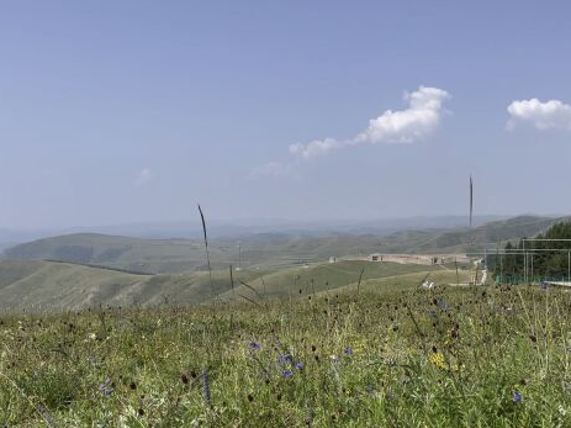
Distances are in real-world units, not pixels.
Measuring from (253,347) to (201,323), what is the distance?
5019mm

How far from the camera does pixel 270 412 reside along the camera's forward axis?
4409mm

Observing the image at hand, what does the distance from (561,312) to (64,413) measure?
705 cm

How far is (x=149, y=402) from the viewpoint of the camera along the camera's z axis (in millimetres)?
4656

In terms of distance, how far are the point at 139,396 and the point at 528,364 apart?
10.2ft

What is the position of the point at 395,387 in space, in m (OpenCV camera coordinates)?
(0.81, 1.28, 4.45)

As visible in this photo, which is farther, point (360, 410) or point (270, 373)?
point (270, 373)

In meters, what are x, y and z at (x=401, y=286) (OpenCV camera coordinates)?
(4.53, 2.85, 23.60)

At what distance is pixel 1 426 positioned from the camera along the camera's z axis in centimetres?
463

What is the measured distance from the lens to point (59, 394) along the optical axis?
6019mm

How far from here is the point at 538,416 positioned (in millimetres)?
3694

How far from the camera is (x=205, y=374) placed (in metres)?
4.16

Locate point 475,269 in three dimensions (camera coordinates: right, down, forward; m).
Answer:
(2.89, 0.85, 9.19)

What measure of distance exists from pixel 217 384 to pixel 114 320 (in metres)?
8.32

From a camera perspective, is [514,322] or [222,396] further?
[514,322]

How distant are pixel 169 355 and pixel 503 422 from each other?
4.60 metres

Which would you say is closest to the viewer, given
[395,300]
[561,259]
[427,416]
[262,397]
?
[427,416]

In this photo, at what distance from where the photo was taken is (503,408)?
13.0ft

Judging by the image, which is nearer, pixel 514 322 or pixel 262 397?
pixel 262 397

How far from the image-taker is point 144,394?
522 centimetres

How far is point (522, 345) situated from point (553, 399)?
1536 millimetres

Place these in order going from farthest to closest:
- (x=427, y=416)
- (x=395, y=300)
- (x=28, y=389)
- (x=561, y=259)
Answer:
(x=561, y=259)
(x=395, y=300)
(x=28, y=389)
(x=427, y=416)

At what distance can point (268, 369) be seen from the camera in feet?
18.4
